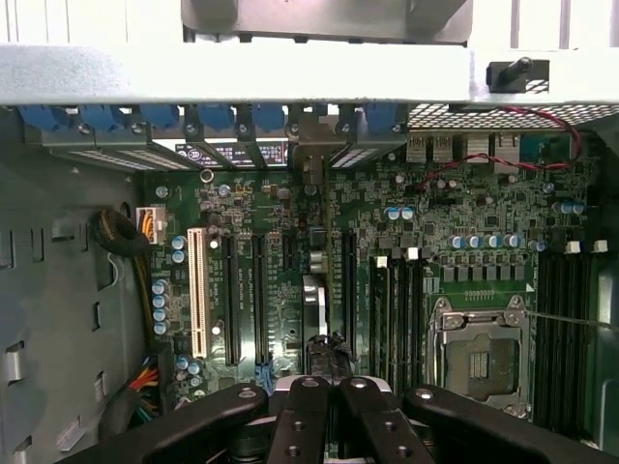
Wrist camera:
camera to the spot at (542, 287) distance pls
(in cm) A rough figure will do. About 27 centimetres.
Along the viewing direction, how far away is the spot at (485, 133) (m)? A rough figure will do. About 0.23 metres.
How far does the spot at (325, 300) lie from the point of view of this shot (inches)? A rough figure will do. About 8 inches.
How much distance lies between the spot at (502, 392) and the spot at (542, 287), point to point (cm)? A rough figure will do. About 8 centimetres.
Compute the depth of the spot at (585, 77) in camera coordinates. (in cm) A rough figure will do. About 11 centimetres.
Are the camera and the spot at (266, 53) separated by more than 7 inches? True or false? False.
